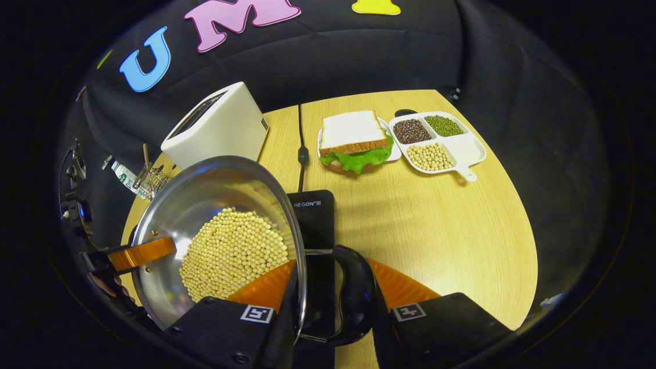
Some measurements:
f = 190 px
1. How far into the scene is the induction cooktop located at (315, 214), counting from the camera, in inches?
8.5 inches
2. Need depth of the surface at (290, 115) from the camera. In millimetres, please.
482 millimetres
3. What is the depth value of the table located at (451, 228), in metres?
0.201 metres
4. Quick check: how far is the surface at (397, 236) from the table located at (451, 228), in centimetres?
7.6 centimetres
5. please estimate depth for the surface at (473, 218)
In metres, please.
0.198 metres
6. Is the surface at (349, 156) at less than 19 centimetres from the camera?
No
